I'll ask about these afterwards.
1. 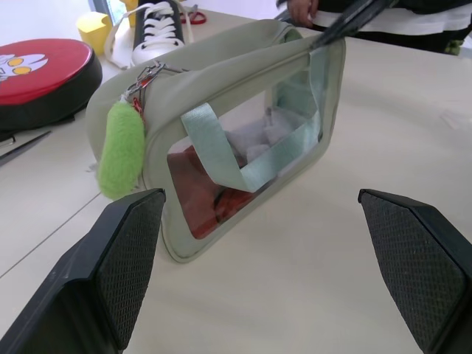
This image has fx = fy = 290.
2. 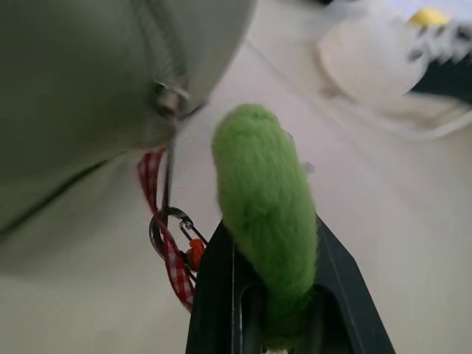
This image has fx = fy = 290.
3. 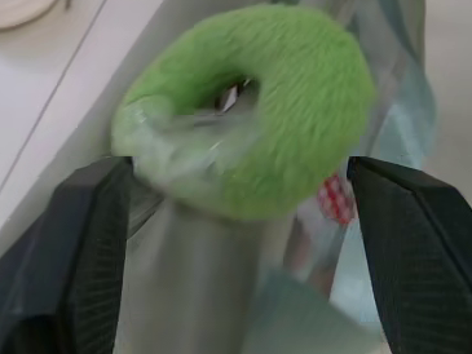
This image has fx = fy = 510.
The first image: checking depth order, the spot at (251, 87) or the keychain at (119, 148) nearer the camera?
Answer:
The keychain at (119, 148)
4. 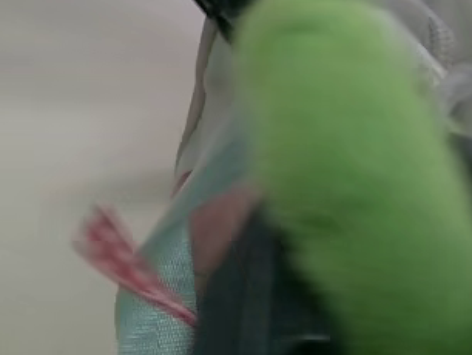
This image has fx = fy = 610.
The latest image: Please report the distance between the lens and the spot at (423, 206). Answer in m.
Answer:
0.059 m
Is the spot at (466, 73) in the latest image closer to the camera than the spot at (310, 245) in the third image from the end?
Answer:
No
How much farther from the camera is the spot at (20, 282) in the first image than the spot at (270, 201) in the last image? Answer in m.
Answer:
0.196 m
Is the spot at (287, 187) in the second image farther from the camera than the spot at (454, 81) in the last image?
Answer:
No
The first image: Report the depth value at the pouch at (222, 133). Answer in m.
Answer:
0.205 m
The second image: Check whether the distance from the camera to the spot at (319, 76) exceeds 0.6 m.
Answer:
No
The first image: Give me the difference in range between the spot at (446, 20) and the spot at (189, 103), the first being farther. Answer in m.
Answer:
0.465 m
